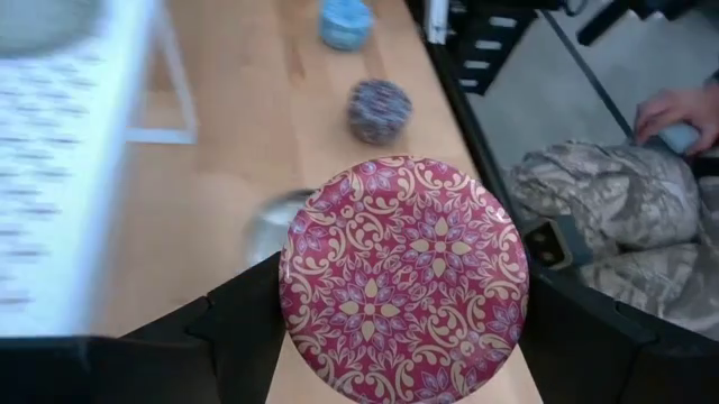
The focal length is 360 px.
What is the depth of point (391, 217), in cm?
8.8
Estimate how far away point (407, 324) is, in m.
0.083
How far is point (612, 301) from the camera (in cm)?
7.4
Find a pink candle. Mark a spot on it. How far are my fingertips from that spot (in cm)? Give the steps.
Where the fingertips would meet: pixel (396, 269), depth ~ 11.0 cm
Pink candle: pixel (402, 278), depth ~ 8.5 cm
Forward = object depth - fingertip depth = 8.5 - 11.0 = -2.5 cm
Right of the fingertips ~ -0.1 cm
Down from the fingertips ~ -0.2 cm
Straight-line distance = sqrt(forward**2 + right**2 + down**2) = sqrt((-2.5)**2 + (-0.1)**2 + (-0.2)**2) = 2.5 cm
